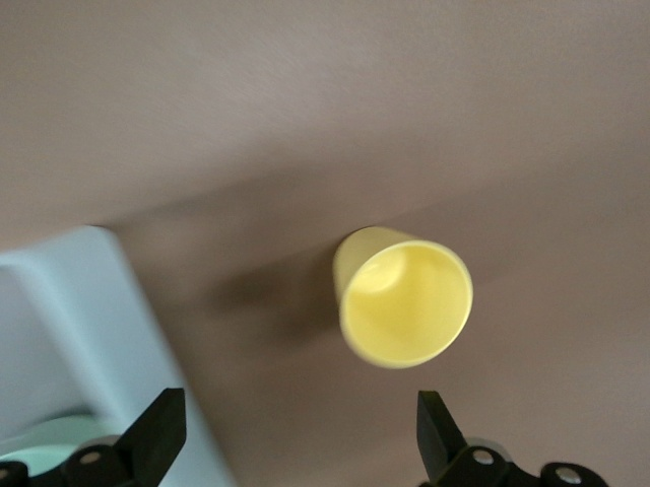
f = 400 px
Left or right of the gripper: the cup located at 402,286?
Right
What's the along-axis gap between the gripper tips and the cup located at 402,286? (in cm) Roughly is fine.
About 13 cm
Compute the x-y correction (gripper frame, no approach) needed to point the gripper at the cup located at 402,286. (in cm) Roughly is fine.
Right: 7 cm; up: 2 cm
